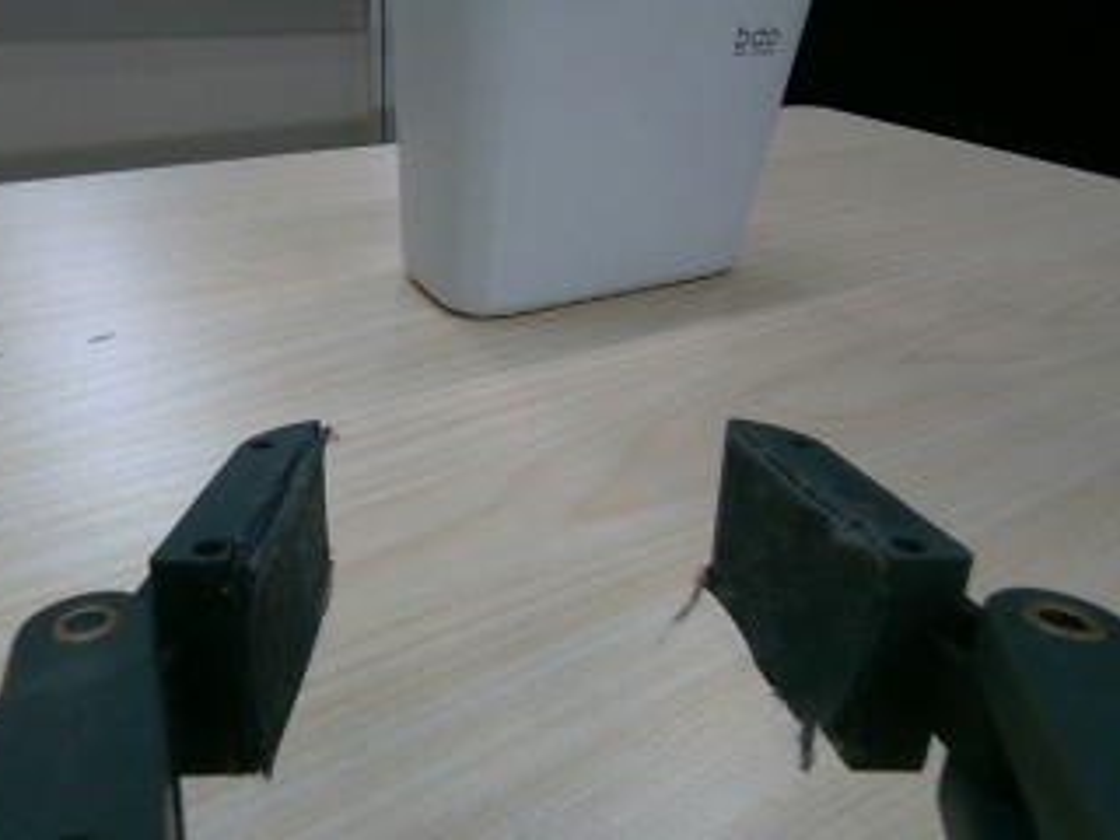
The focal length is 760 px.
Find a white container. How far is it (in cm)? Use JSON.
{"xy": [586, 106], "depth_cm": 24.5}
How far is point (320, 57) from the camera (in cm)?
152.7
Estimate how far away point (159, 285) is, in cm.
29.2
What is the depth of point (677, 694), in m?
0.148
